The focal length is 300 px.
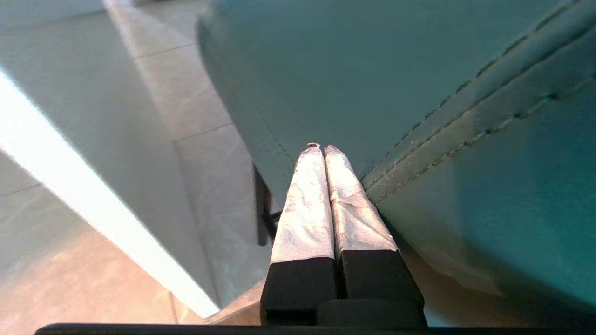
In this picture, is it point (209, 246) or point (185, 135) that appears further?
point (185, 135)

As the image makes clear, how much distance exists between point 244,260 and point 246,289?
0.074 metres

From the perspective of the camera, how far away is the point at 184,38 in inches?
57.69

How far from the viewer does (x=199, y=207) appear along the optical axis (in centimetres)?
87.8

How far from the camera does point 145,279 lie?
748 millimetres

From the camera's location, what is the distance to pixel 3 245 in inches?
31.76

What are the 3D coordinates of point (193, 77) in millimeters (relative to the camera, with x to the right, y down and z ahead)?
(-453, -406, 1282)

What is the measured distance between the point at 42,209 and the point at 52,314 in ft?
1.123

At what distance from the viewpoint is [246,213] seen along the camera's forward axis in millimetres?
865

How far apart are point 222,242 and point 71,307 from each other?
375 millimetres

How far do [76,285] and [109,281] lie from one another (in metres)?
0.079

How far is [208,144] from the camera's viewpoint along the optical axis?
1.034 m

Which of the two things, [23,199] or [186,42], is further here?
[186,42]

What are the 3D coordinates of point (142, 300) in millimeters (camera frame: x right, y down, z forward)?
(-376, 307, 717)

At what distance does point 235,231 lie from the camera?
82.9cm

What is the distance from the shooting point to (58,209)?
0.878 m

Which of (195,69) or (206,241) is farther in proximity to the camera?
(195,69)
